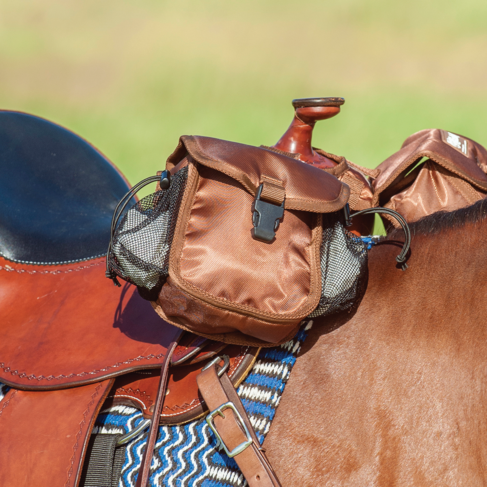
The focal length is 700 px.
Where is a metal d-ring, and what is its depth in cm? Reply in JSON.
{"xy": [133, 433], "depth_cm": 94.9}
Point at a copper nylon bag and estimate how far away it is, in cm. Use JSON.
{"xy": [239, 243], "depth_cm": 83.3}
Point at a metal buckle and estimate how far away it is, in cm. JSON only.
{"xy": [242, 424], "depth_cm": 87.1}
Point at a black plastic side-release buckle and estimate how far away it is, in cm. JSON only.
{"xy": [265, 217], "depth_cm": 83.0}
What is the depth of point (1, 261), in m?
1.127
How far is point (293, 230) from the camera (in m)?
0.856
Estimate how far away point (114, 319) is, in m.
1.016
